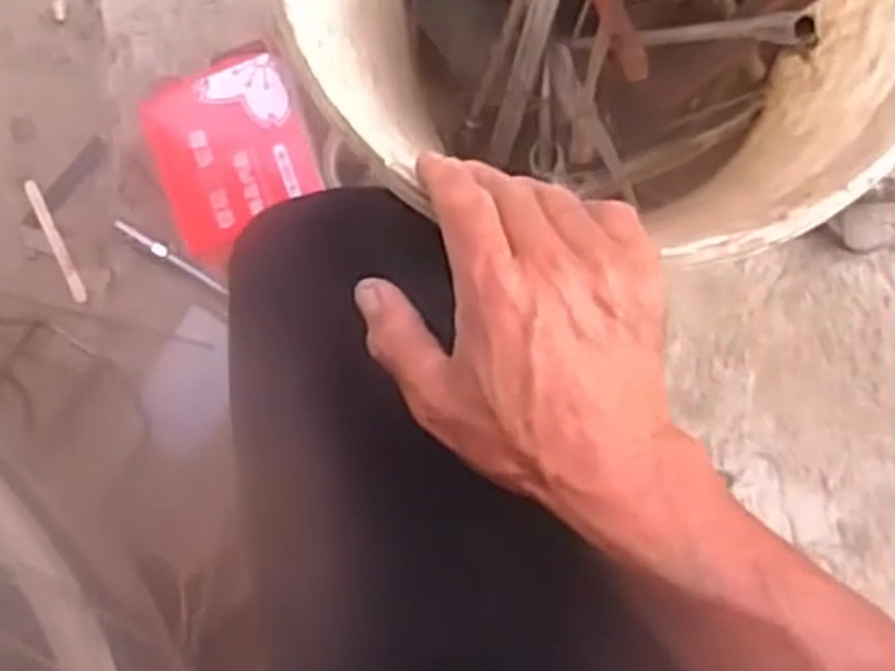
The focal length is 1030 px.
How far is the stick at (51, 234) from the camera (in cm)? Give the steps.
Edges: (25, 179), (83, 304)
True size ≈ 11.2 cm
Size in pixels = sqrt((83 - 25)^2 + (304 - 179)^2) = 138 px
Distance from the camera = focal length * true size / size in pixels = 1030 * 11.2 / 138 = 83.6 cm
